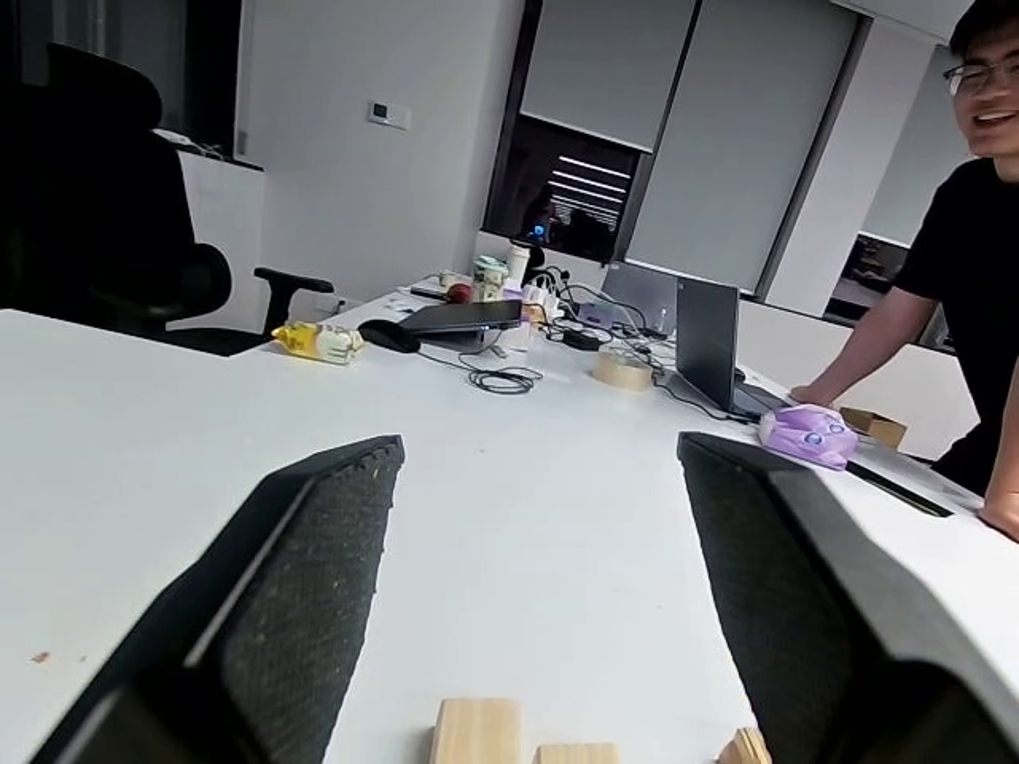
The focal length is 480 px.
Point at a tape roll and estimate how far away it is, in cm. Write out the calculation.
Pixel: (621, 370)
Edge pixels: (597, 362), (651, 377)
Size in the image = √((651 − 597)² + (377 − 362)²) = 56 px
True size ≈ 10.6 cm
Depth = focal length × true size ÷ size in the image = 480 × 10.6 ÷ 56 = 90.9 cm
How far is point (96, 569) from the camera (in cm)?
24.5
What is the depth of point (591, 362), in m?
1.055
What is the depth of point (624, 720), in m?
0.241
